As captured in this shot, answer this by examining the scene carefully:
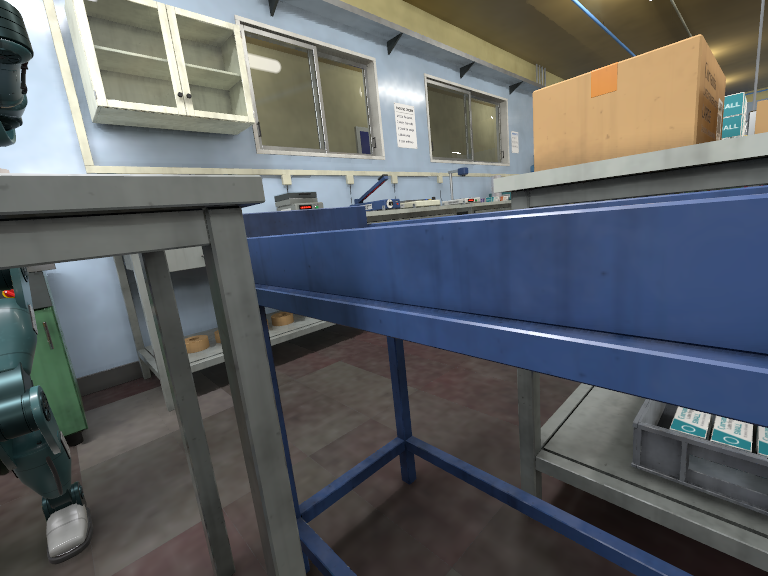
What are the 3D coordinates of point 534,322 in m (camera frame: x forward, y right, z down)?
(0.294, 0.126, 0.029)

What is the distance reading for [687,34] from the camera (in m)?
4.899

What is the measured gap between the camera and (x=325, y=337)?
2575mm

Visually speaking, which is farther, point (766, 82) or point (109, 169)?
point (766, 82)

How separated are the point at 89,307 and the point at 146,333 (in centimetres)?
32.1

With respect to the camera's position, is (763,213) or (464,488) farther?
(464,488)

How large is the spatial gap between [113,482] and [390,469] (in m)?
0.970

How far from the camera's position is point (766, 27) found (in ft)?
16.215

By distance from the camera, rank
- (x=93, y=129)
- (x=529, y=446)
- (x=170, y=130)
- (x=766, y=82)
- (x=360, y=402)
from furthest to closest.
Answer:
(x=766, y=82)
(x=170, y=130)
(x=93, y=129)
(x=360, y=402)
(x=529, y=446)

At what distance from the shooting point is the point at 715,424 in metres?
0.812

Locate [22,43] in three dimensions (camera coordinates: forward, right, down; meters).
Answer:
(0.601, -0.616, -0.417)

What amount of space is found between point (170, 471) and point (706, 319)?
154.9 cm

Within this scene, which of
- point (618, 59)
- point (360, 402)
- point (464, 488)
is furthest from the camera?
point (618, 59)

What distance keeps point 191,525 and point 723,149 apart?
1.453 meters

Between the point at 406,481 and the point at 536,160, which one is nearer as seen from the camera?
the point at 536,160

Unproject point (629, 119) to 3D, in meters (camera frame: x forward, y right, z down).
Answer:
(0.636, 0.443, -0.304)

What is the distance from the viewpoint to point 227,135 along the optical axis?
7.958 ft

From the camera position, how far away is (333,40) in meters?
2.949

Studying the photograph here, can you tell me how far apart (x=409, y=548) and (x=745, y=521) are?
0.673 metres

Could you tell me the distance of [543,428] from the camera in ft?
3.194

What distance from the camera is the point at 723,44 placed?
5.385 m

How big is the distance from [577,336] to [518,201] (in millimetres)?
576

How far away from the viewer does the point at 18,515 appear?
1119mm
